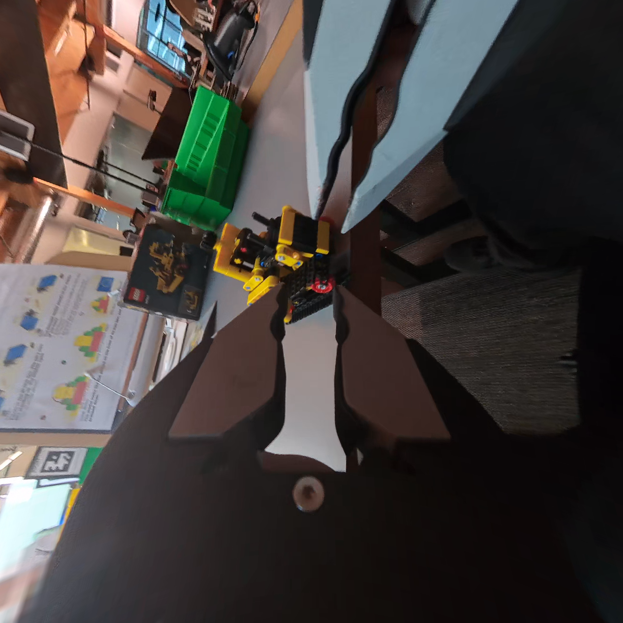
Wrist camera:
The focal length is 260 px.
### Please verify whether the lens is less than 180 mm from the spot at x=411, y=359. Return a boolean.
True

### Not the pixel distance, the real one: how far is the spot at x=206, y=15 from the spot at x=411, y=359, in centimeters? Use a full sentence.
From the spot at x=206, y=15 to the spot at x=411, y=359 it is 403.0 cm.

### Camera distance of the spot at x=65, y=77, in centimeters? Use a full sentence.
The camera is separated from the spot at x=65, y=77 by 481.9 cm.

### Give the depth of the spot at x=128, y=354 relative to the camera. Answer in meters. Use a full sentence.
Measured from the camera, the spot at x=128, y=354 is 0.460 m away.

